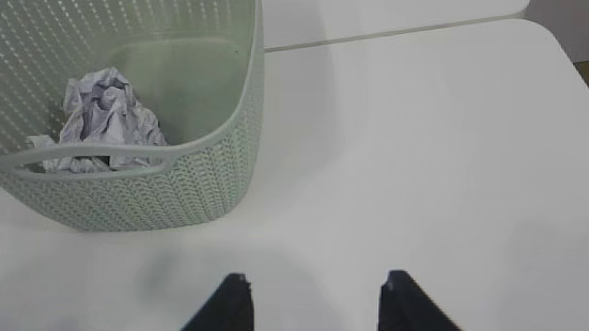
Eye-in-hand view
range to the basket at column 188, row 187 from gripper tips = 16.7 centimetres.
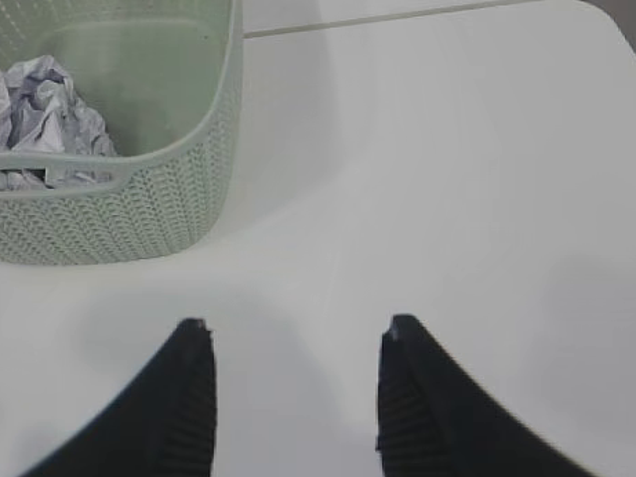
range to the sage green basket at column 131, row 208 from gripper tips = 16.6 centimetres.
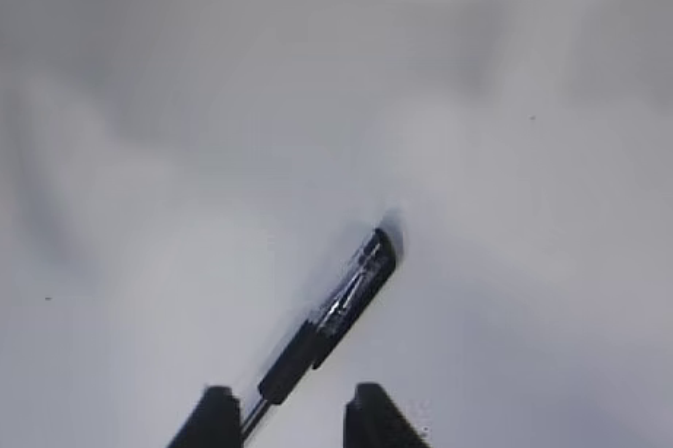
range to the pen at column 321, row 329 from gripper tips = 10.8 centimetres.
